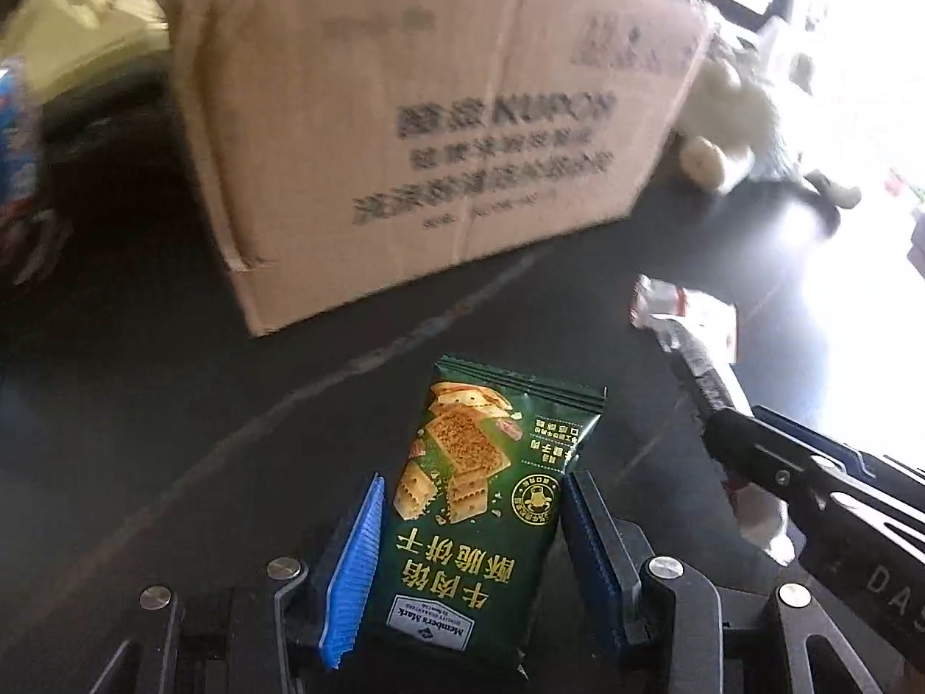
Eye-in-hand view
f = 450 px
With focus locked on the white plush toy, does the green cracker packet at <468, 530> sit in front of the focus or behind the focus? in front of the focus
Imagine wiping the image blank with a sideways stroke beginning at the left border. Does the white plush toy vanish ahead of the centre point? no
Hooking the white plush toy and towing it rightward across the picture would take it which way, away from the centre or toward the centre? away from the centre
If the photo is trimmed a little at a time from the top, which of the green cracker packet at <468, 530> or the white plush toy gets cut off first? the white plush toy
Using a heat-style depth colormap where near is light and far is dark, would the green cracker packet at <468, 530> or the white plush toy be the darker patch? Answer the green cracker packet at <468, 530> or the white plush toy. the white plush toy
